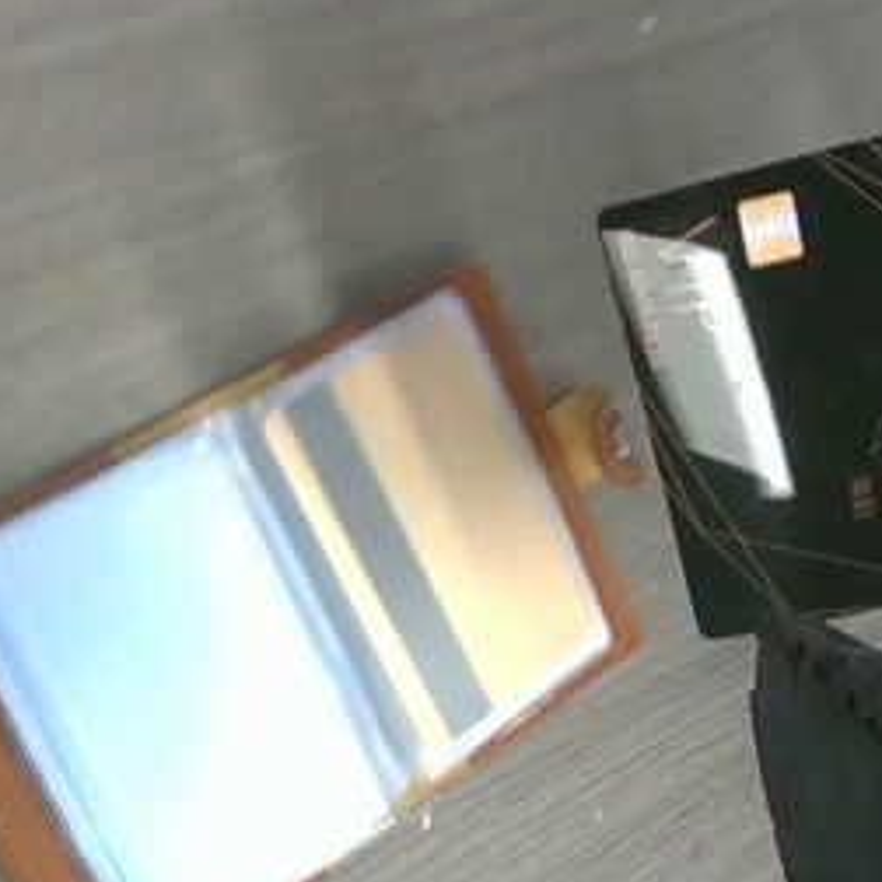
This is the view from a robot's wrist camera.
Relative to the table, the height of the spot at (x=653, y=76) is 0 mm.
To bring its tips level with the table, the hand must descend 143 mm.
